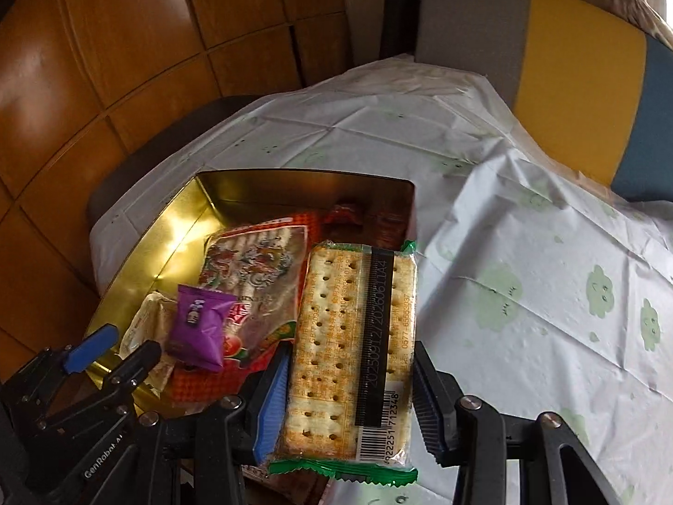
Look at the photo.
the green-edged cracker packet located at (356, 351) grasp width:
5 centimeters
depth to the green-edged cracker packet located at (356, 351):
10 centimeters
